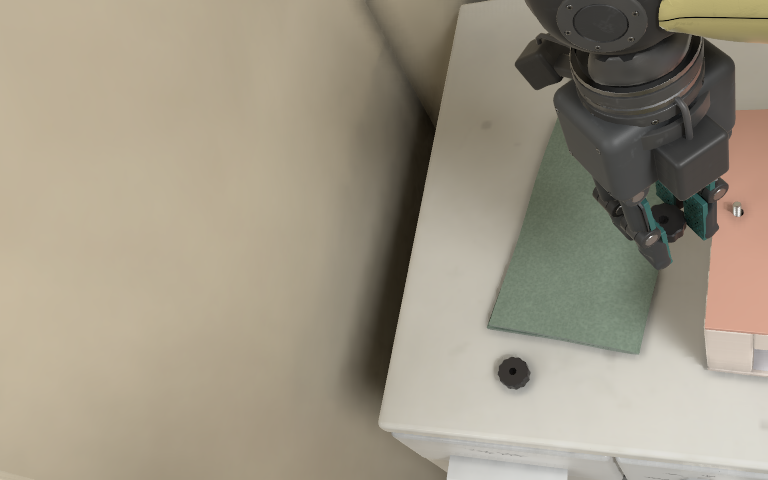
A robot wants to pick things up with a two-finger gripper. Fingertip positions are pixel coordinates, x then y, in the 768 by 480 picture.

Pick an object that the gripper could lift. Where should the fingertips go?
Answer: [[494, 391], [537, 359]]

